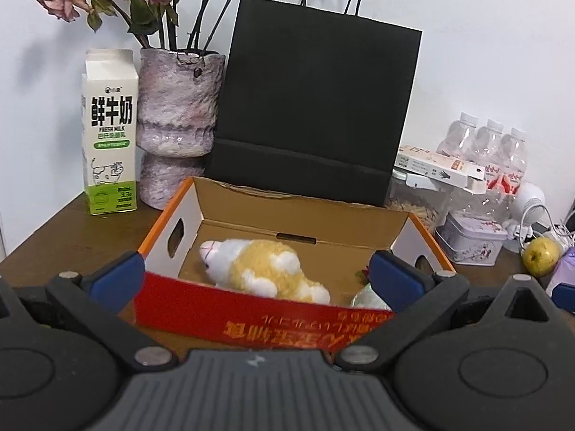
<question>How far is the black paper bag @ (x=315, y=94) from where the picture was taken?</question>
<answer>The camera sees the black paper bag @ (x=315, y=94) at a depth of 451 millimeters.</answer>
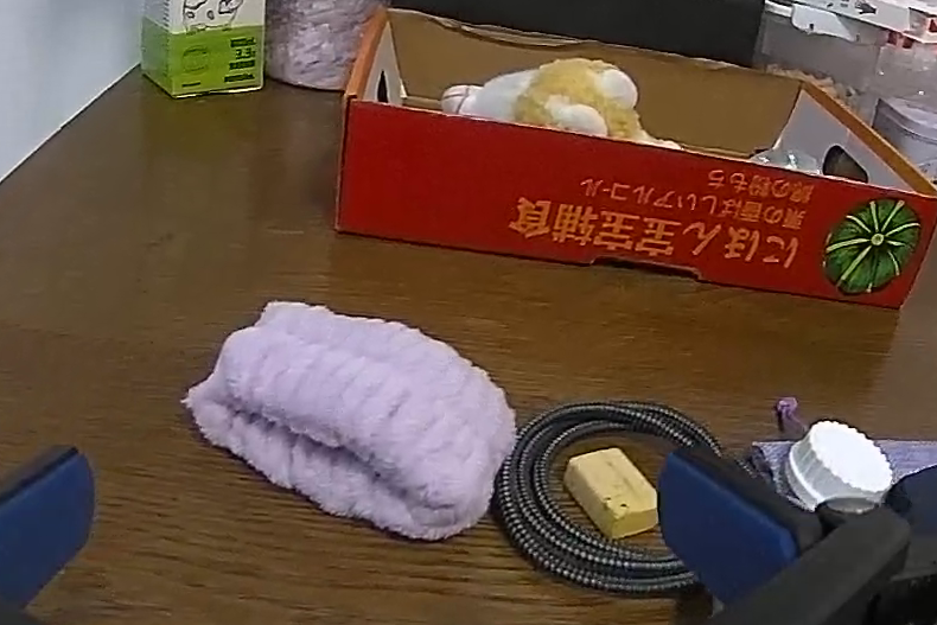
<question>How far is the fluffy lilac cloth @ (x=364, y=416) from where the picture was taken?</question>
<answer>The camera sees the fluffy lilac cloth @ (x=364, y=416) at a depth of 243 millimeters.</answer>
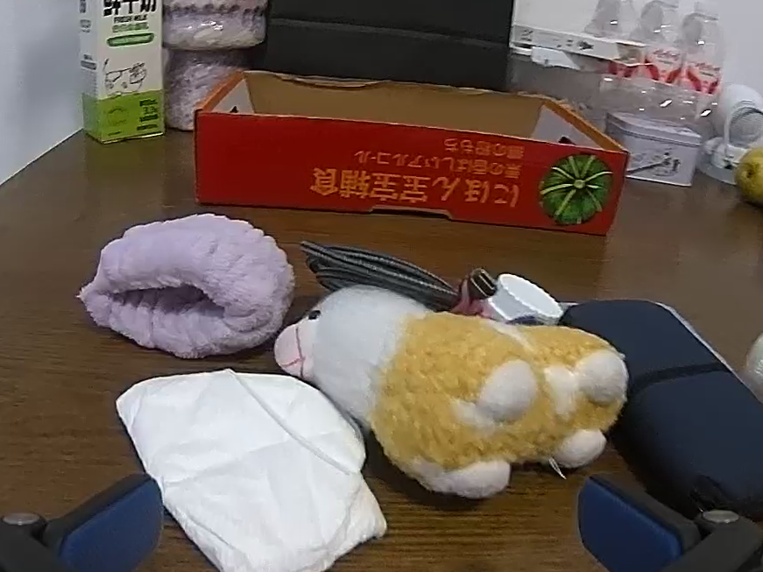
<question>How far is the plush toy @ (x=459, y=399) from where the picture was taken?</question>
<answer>The camera sees the plush toy @ (x=459, y=399) at a depth of 201 millimeters.</answer>
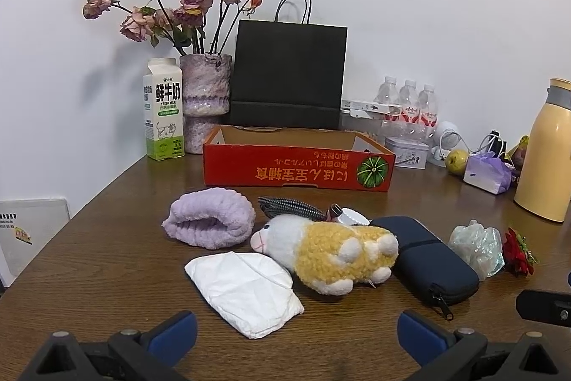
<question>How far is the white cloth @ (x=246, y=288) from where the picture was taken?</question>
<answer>The camera sees the white cloth @ (x=246, y=288) at a depth of 256 millimeters.</answer>
